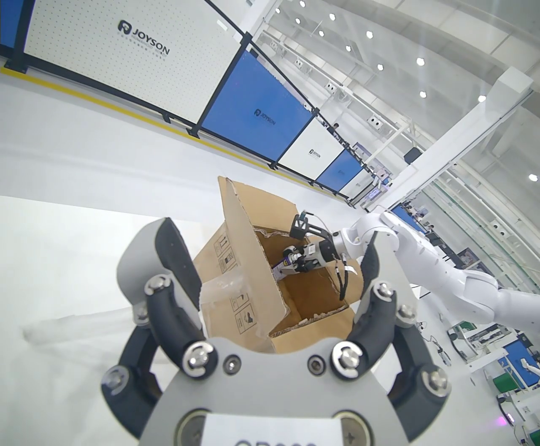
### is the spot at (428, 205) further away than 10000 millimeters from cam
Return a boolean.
false

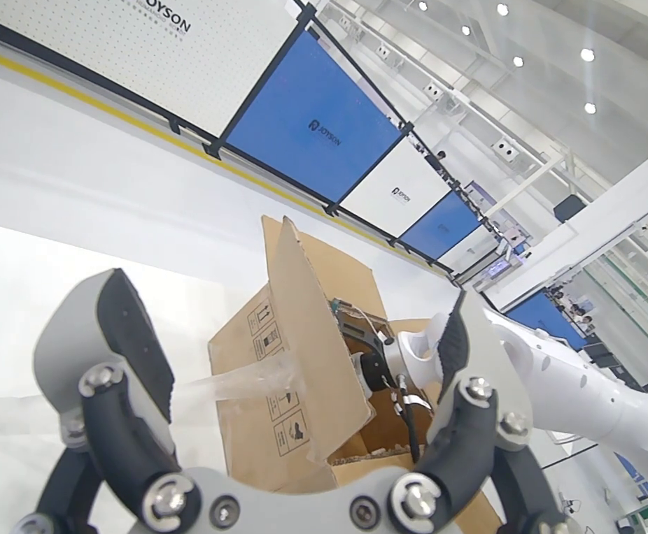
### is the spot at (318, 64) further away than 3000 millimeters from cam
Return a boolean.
false

